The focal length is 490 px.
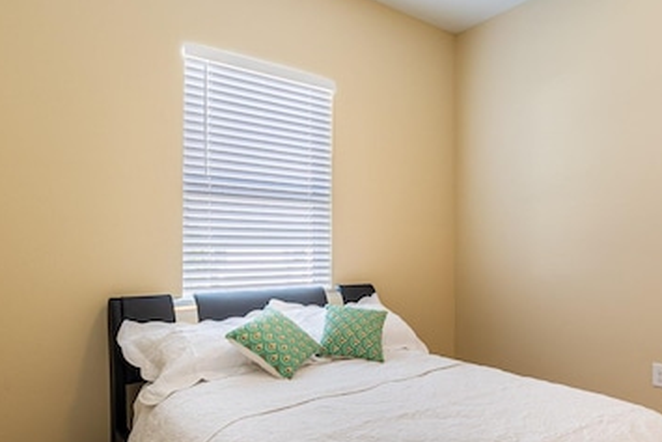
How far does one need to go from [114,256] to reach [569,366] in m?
2.60

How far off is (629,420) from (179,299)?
2159 mm

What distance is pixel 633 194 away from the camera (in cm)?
252

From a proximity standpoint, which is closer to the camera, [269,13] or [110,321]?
[110,321]

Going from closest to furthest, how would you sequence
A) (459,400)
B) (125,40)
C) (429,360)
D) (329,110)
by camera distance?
1. (459,400)
2. (429,360)
3. (125,40)
4. (329,110)

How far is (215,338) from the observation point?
2.21 m

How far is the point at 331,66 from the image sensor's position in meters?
3.24

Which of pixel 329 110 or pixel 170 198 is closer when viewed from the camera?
pixel 170 198

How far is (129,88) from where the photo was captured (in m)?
2.69

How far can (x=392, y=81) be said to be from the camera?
348 cm

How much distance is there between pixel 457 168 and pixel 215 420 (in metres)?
2.73

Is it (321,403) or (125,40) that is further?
(125,40)

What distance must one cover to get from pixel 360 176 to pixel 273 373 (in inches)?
63.3

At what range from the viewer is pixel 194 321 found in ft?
8.63

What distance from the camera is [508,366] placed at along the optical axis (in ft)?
10.5

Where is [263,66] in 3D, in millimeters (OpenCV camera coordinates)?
(-341, -867, 3019)

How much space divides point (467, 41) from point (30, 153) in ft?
9.34

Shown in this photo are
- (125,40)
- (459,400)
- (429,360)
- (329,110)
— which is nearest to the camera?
(459,400)

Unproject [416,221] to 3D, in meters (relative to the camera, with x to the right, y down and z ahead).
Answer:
(0.65, 0.01, 3.53)

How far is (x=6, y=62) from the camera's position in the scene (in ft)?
8.08

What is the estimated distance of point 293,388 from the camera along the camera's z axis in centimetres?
188

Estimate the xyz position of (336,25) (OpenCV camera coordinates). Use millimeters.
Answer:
(76, -1228, 3294)

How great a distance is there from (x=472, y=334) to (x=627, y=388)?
3.92ft
